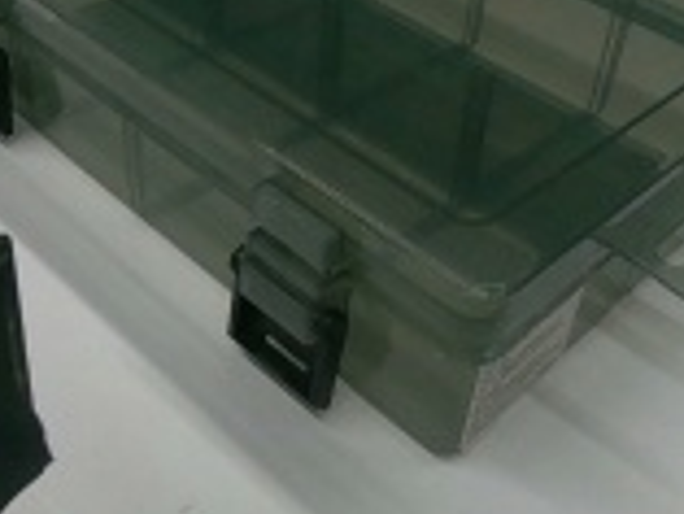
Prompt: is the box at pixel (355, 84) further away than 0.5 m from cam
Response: No.

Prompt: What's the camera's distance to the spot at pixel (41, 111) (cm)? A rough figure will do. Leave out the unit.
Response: 24

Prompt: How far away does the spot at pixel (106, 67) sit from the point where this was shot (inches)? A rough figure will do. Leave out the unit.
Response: 8

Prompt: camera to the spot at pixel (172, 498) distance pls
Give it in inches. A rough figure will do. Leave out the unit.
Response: 7

